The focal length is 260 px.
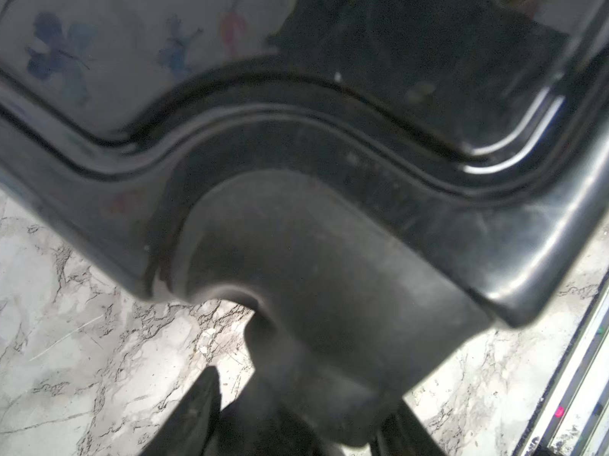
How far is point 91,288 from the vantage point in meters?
0.254

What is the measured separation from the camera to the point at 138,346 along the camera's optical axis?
25.3 cm

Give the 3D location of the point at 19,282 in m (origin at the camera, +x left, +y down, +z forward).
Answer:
(0.307, 0.056, 0.249)

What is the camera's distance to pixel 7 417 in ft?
0.782

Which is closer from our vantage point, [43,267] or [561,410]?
[43,267]

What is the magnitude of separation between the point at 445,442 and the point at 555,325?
0.160 meters

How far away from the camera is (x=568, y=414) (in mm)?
280

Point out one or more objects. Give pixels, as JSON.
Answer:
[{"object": "black wheel housing", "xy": [310, 276]}]

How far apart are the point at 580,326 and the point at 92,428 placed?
516 millimetres

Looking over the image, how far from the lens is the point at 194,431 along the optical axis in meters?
0.064

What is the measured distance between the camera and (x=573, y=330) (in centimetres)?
28.7

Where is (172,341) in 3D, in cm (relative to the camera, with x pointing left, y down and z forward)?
(13.8, 11.2, 25.6)

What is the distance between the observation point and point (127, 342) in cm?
25.2

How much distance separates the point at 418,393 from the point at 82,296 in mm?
365

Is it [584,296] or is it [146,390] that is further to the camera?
[584,296]

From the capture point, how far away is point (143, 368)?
0.252m
